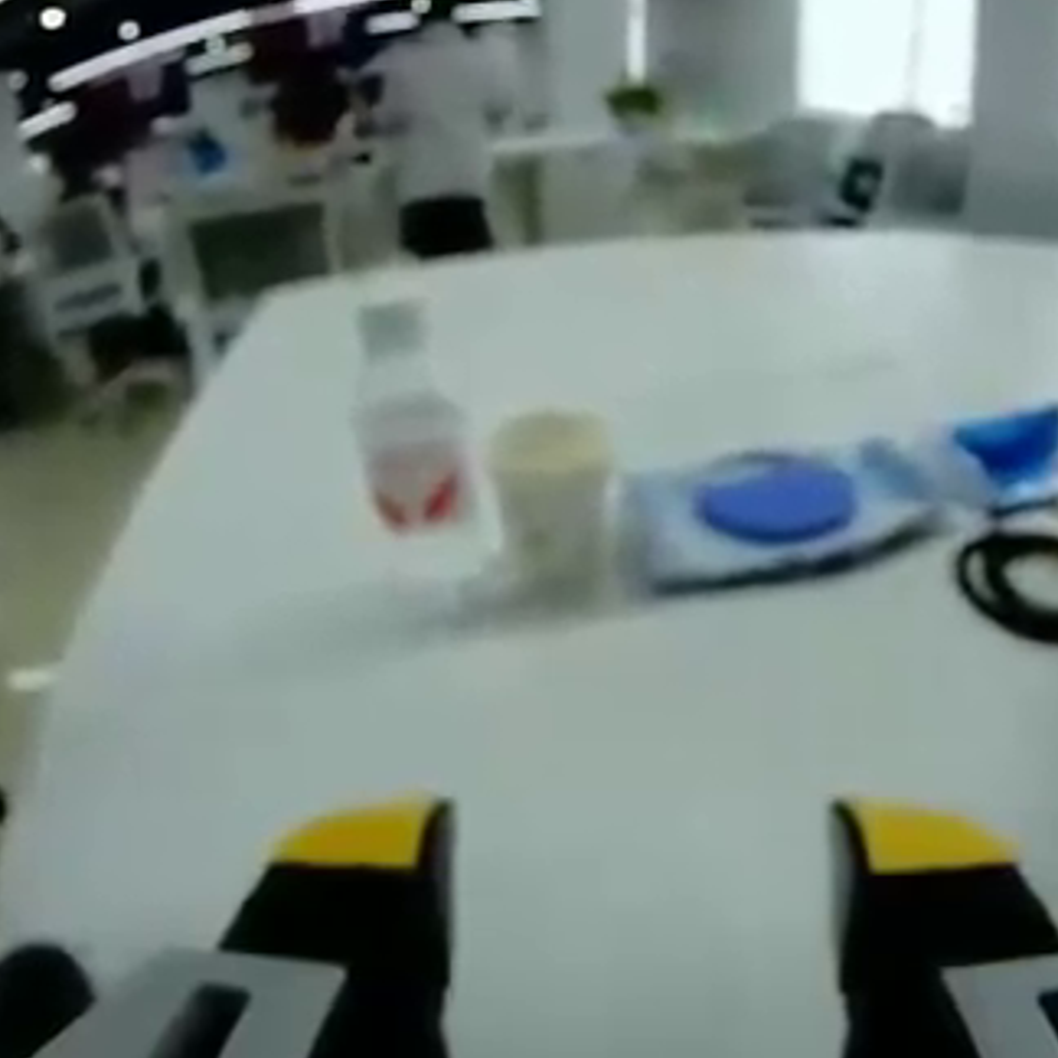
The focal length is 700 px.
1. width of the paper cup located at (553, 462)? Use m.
approx. 0.057 m
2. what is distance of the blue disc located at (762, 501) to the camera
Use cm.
approx. 44.0 cm
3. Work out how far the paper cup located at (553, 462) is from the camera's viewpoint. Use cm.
approx. 35.7 cm
